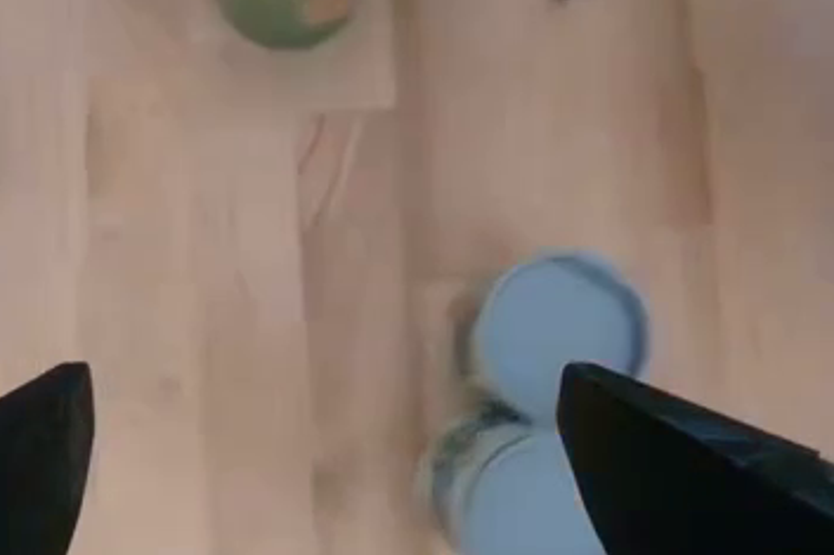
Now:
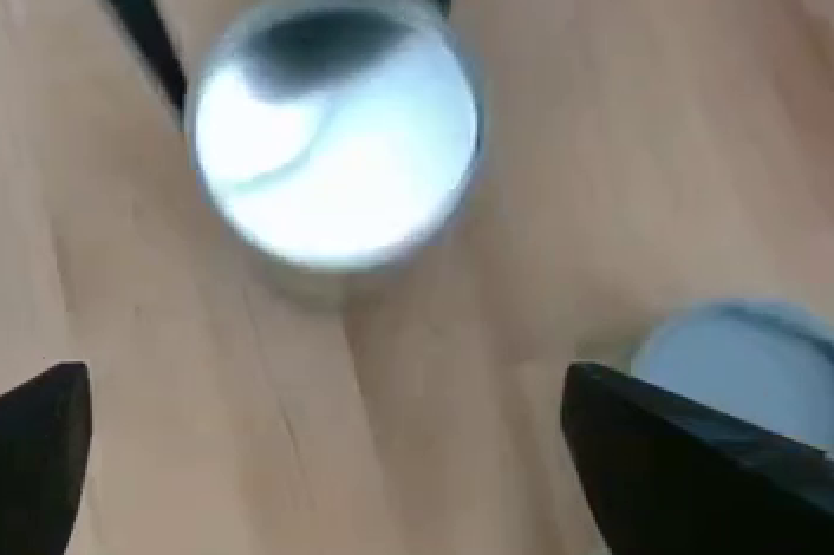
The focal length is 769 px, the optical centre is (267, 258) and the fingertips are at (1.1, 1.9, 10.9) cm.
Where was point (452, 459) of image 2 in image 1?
[359, 339]
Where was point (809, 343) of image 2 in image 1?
[612, 292]
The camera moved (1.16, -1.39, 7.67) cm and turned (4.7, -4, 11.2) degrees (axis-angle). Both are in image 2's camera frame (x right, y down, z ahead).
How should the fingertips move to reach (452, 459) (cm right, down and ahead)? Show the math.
In image 1: (359, 339)
Lens distortion: small
Without the rotation = (359, 339) rotated by (-4.7, 4, -11.2) degrees = (436, 379)
Shift in y = 379 − 459 = -80 px
Pixels from centre = 379 − 258 = 121 px
Depth = (focal length × move down − pixels from centre × move ahead) / shift = (769 × (-1.39) − 121 × 7.67) / (-80) = (-1068.91 − 928.07) / (-80) = -1996.98 / (-80) = 25.0 cm
Right of the camera = (x − centre x) × depth / focal length = (452 − 267) × 25.0 / 769 = 6.0 cm
Down from the camera = (y − centre y) × depth / focal length = (459 − 258) × 25.0 / 769 = 6.5 cm
From the fingertips = (right, down, depth) − fingertips = (6.0, 6.5, 25.0) − (1.1, 1.9, 10.9) = (4.9, 4.6, 14.1) cm
If I closed now, would that point be between the fingertips? no
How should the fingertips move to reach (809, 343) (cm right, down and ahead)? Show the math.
In image 1: (612, 292)
Lens distortion: small
Without the rotation = (612, 292) rotated by (-4.7, 4, -11.2) degrees = (686, 282)
Shift in x = 686 − 809 = -123 px
Pixels from centre = 686 − 267 = 419 px
Depth = (focal length × move right − pixels from centre × move ahead) / shift = (769 × 1.16 − 419 × 7.67) / (-123) = (892.04 − 3213.73) / (-123) = -2321.69 / (-123) = 18.9 cm
Right of the camera ≈ 13.5 cm
Down from the camera ≈ 2.1 cm
From the fingertips = (right, down, depth) − fingertips = (13.5, 2.1, 18.9) − (1.1, 1.9, 10.9) = (12.4, 0.2, 8.0) cm
If I closed now, would that point be between the fingertips? no
